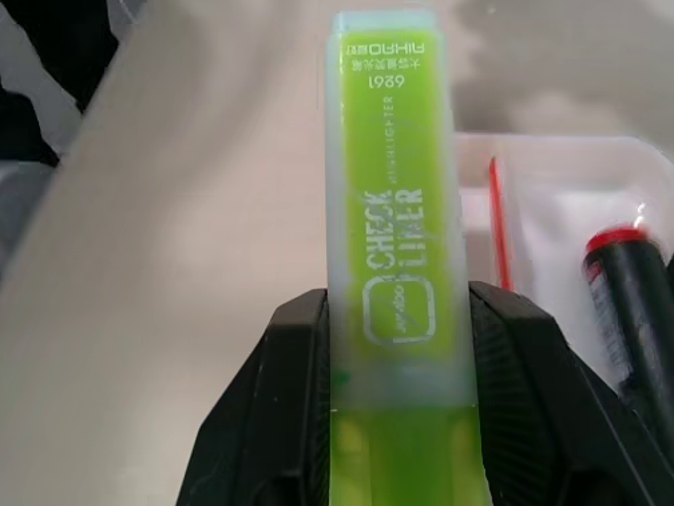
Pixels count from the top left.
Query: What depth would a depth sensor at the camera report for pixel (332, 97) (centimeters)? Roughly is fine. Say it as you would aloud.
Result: ten centimetres
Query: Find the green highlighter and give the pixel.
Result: (397, 246)
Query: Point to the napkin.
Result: can't see any napkin
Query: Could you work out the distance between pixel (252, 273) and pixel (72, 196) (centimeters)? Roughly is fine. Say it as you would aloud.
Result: seven centimetres
